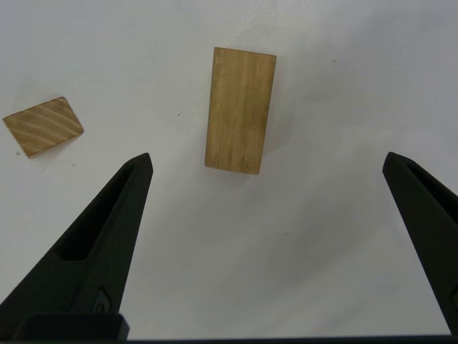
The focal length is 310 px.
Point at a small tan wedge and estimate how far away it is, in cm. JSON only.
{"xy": [43, 126], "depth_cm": 18.1}
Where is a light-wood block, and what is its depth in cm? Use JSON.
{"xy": [241, 111], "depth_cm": 15.0}
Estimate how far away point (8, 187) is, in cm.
21.3
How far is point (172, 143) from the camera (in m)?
0.190
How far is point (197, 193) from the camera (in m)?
0.201
